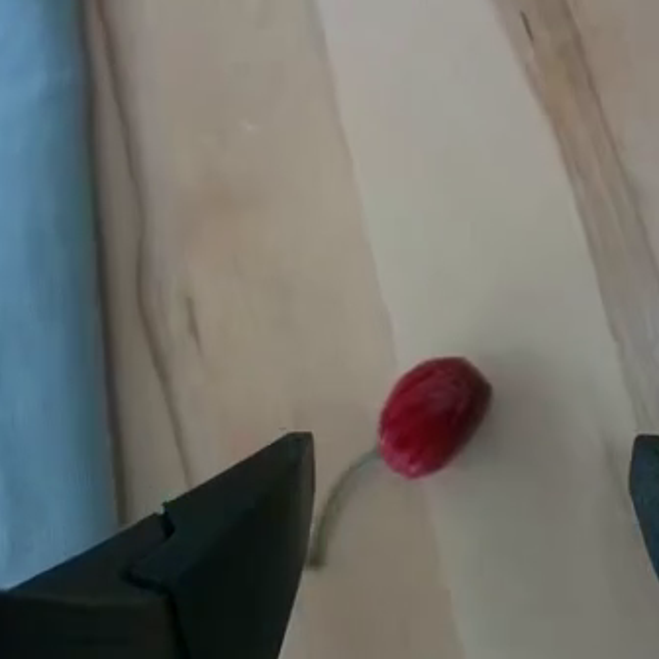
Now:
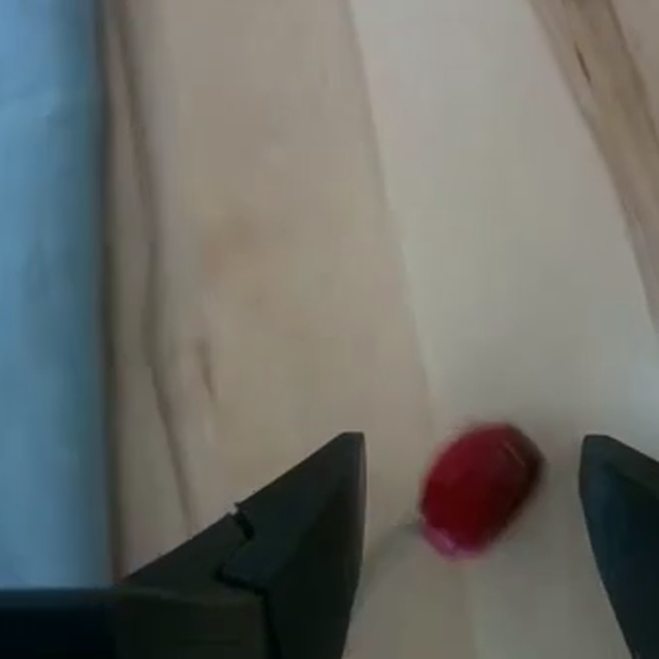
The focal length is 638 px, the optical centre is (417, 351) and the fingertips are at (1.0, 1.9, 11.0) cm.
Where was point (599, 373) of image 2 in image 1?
[543, 312]
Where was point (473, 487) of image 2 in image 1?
[429, 413]
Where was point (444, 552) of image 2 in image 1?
[404, 474]
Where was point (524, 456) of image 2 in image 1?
[473, 384]
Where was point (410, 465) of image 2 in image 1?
[376, 399]
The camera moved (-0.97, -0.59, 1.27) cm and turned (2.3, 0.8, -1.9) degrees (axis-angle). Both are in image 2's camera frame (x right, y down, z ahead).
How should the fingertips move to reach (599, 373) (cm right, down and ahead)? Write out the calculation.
In image 1: (543, 312)
Lens distortion: small
Corrected for the turn = (543, 312) rotated by (-2.3, -0.8, 1.9) degrees = (534, 342)
Disparity in x = 534 - 599 = -65 px
Pixels from centre = 534 - 417 = 117 px
Depth = (focal length · move right - pixels from centre · move ahead) / disparity = (638 · (-0.97) - 117 · 1.27) / (-65) = (-618.86 - 148.59) / (-65) = -767.45 / (-65) = 11.8 cm
Right of the camera = (x - centre x) · depth / focal length = (599 - 417) · 11.8 / 638 = 3.4 cm
Down from the camera = (y - centre y) · depth / focal length = (373 - 351) · 11.8 / 638 = 0.4 cm
From the fingertips = (right, down, depth) - fingertips = (3.4, 0.4, 11.8) - (1.0, 1.9, 11.0) = (2.4, -1.5, 0.8) cm
Between the fingers? maybe
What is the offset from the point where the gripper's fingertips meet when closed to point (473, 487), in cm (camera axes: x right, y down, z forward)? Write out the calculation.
In image 1: (429, 413)
Lens distortion: small
Corrected for the turn = (429, 413) rotated by (-2.3, -0.8, 1.9) degrees = (418, 439)
Disparity in x = 418 - 473 = -55 px
Pixels from centre = 418 - 417 = 1 px
Depth = (focal length · move right - pixels from centre · move ahead) / disparity = (638 · (-0.97) - 1 · 1.27) / (-55) = (-618.86 - 1.27) / (-55) = -620.13 / (-55) = 11.3 cm
Right of the camera = (x - centre x) · depth / focal length = (473 - 417) · 11.3 / 638 = 1.0 cm
Down from the camera = (y - centre y) · depth / focal length = (487 - 351) · 11.3 / 638 = 2.4 cm
From the fingertips = (right, down, depth) - fingertips = (1.0, 2.4, 11.3) - (1.0, 1.9, 11.0) = (0.0, 0.5, 0.3) cm
Between the fingers? yes
